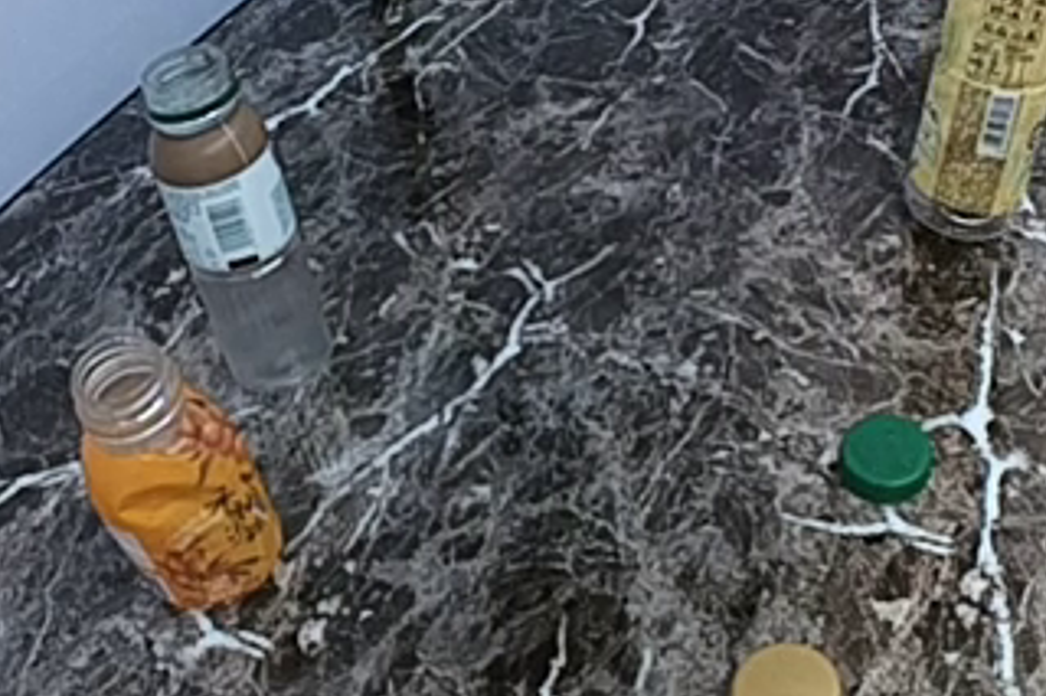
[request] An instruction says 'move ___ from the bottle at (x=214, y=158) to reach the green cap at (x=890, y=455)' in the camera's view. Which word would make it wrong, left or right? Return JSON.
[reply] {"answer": "left"}
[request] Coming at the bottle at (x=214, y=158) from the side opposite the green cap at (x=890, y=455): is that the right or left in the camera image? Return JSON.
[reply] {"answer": "left"}
